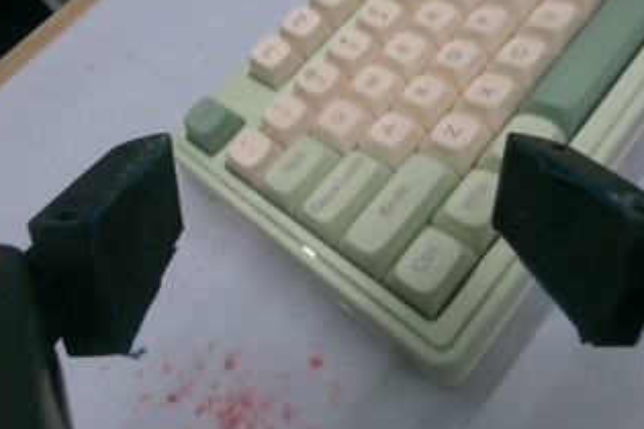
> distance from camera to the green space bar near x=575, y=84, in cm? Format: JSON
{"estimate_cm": 14}
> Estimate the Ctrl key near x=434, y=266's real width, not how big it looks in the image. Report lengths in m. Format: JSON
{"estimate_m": 0.02}
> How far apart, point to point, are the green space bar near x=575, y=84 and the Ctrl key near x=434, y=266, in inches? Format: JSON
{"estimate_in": 3}
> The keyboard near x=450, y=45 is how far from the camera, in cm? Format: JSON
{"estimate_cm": 16}
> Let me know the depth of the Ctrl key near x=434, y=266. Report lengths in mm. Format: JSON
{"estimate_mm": 121}
